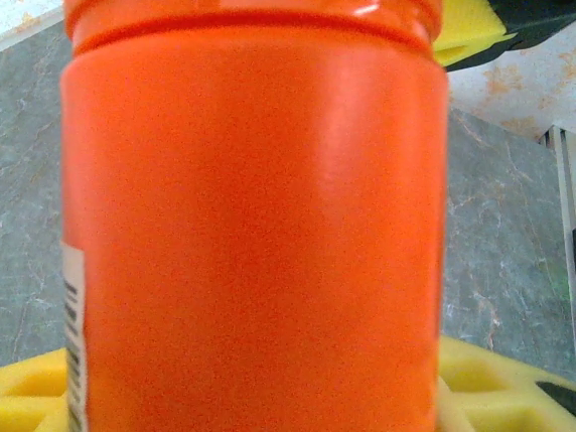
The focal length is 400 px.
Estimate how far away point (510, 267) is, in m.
0.42
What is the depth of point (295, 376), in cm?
4.9
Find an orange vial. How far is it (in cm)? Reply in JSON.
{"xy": [255, 94], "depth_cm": 4.6}
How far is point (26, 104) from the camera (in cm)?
43.7
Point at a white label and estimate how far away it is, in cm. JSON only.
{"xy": [74, 256], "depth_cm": 5.6}
